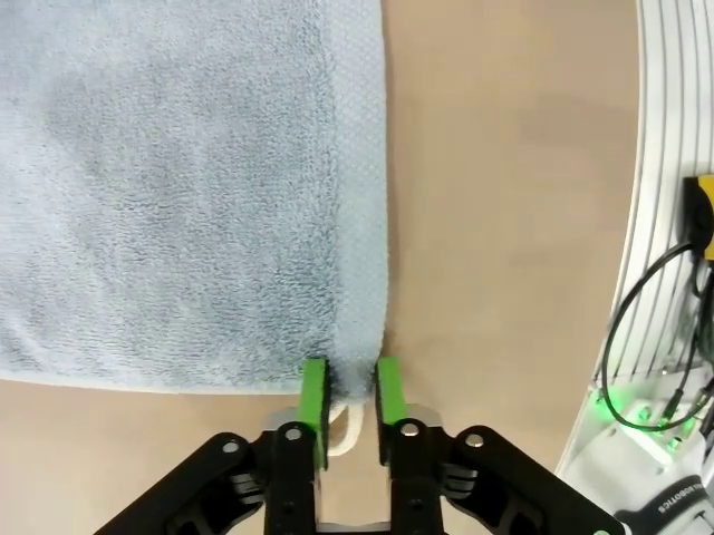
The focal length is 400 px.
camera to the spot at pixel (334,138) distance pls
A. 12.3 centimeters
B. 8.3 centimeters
A. 12.3 centimeters
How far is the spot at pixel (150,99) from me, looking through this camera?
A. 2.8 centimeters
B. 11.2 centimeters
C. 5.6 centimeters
B. 11.2 centimeters
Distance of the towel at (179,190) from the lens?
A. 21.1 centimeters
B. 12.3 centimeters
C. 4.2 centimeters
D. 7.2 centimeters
B. 12.3 centimeters
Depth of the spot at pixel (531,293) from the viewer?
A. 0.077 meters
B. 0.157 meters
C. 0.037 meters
B. 0.157 meters
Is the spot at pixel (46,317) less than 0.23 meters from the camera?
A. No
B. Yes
B. Yes
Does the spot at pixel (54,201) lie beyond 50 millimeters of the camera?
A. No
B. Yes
B. Yes
